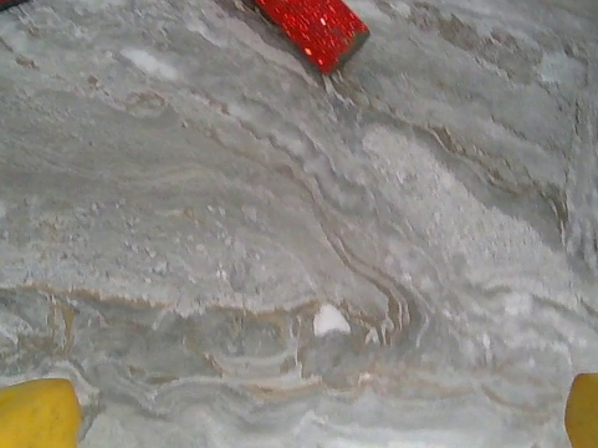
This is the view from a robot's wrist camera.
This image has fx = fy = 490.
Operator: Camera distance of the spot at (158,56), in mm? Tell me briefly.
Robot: 286mm or so.
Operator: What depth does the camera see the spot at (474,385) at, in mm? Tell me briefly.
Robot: Approximately 290mm.
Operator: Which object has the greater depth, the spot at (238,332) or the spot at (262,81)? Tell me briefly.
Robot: The spot at (262,81) lies farther out.
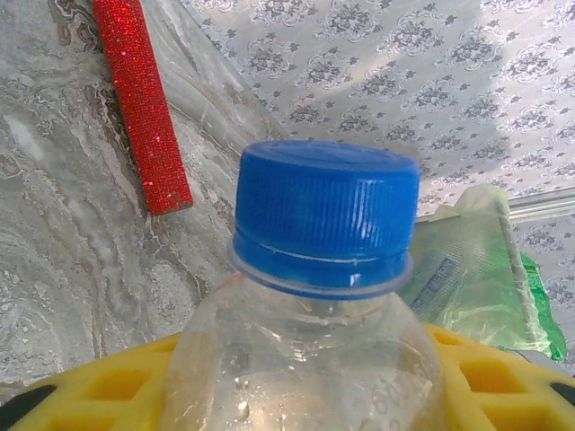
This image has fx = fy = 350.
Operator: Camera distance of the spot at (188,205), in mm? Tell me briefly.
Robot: 314mm or so.
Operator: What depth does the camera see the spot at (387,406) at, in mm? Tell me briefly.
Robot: Approximately 63mm.
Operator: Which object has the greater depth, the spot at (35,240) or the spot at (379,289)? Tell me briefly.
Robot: The spot at (35,240) lies farther out.
